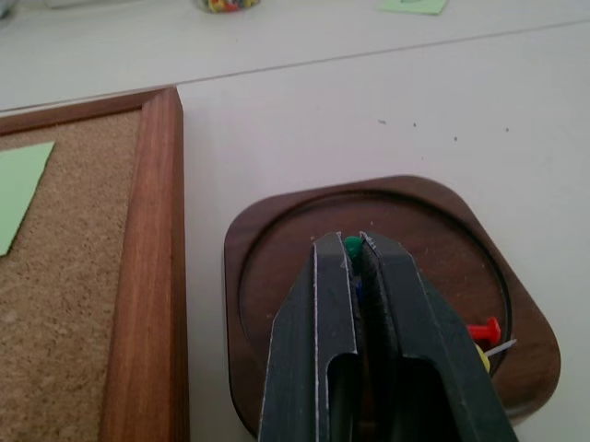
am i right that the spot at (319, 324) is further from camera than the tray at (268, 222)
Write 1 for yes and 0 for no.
0
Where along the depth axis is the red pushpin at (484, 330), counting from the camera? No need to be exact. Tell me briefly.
It's 105 mm away.
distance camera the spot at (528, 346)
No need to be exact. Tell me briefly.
It's about 102 mm away.
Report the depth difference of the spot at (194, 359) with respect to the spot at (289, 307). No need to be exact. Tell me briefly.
It's 42 mm deeper.
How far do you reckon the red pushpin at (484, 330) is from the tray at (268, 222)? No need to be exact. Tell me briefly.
They're about 79 mm apart.
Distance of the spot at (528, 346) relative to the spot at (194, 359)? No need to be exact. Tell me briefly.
Around 98 mm.
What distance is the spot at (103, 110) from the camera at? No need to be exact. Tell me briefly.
It's roughly 203 mm from the lens.
